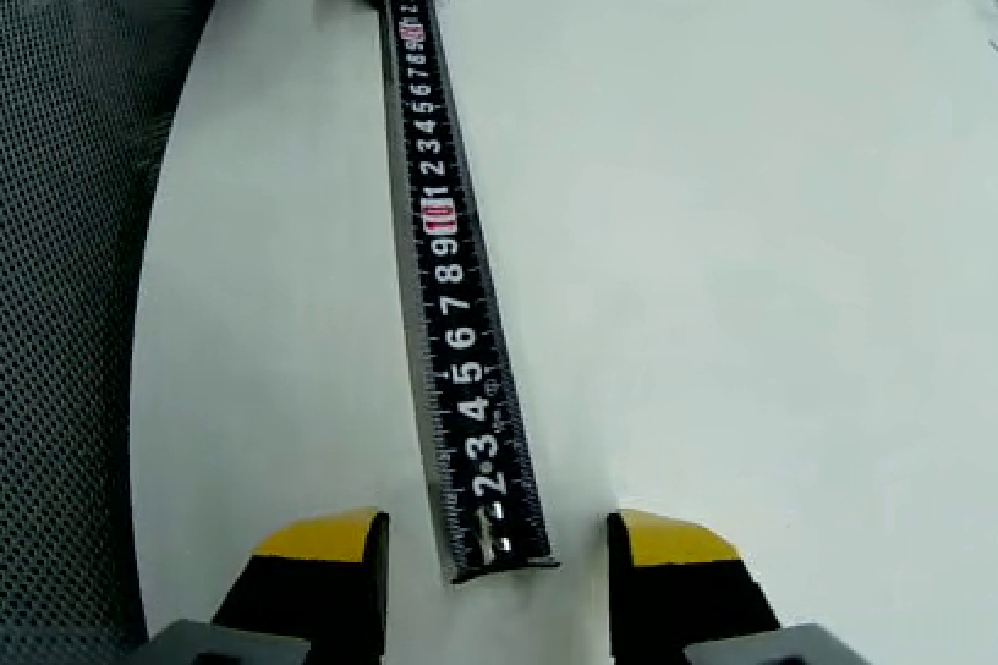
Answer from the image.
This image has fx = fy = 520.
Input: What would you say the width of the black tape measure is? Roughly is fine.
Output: 26 mm
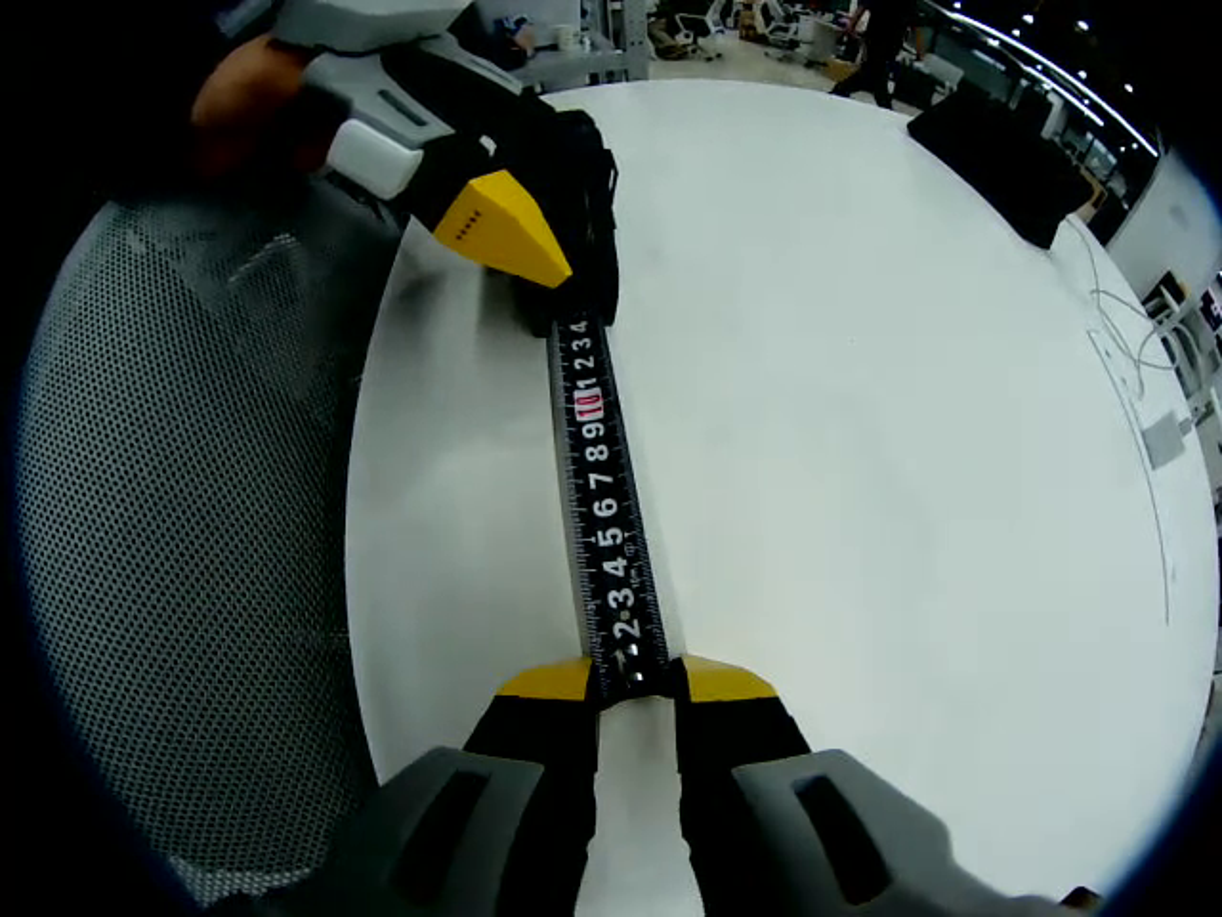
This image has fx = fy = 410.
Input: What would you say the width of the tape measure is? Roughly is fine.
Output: 24 mm
